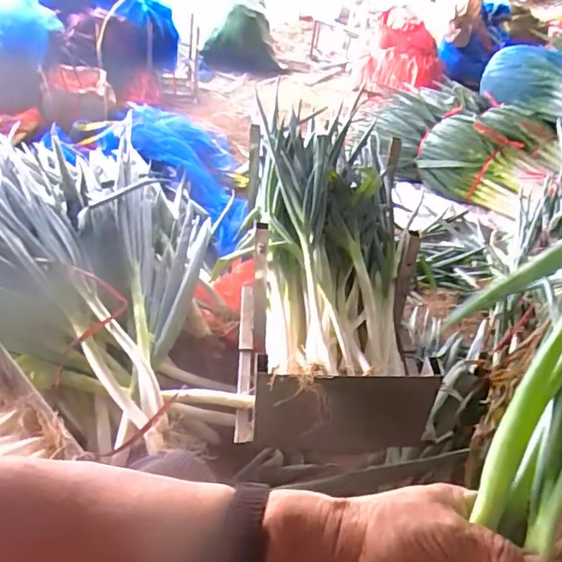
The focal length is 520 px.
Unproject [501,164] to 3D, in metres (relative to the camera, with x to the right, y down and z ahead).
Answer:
(0.830, -0.439, 1.910)

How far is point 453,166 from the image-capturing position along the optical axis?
1.854 metres

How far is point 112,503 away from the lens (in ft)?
0.961

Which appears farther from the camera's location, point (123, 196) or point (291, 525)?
point (123, 196)

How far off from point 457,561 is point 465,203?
1727 mm

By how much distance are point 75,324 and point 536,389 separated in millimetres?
835

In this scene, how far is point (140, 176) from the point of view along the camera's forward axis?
1415 mm

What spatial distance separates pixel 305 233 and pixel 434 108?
1.426m

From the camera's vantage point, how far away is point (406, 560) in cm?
27.5

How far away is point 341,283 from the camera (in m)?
0.963

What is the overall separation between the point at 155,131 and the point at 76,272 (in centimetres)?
90.6

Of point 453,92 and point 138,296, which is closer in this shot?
point 138,296

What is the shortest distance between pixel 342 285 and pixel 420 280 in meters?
0.572

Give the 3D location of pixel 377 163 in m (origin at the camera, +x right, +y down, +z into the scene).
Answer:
(0.234, -0.283, 1.247)

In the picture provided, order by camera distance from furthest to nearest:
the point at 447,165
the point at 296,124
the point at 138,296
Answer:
the point at 447,165 > the point at 296,124 > the point at 138,296

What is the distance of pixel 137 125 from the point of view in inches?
70.83

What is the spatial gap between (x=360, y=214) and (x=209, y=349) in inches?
15.93

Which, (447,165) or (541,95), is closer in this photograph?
(447,165)

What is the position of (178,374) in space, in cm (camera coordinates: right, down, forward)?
(-19.5, 18.1, 103.1)

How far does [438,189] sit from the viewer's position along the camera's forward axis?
1.911 m

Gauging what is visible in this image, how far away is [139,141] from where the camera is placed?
1774 millimetres

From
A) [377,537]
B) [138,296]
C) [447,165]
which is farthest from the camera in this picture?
[447,165]

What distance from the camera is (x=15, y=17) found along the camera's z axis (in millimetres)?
1918
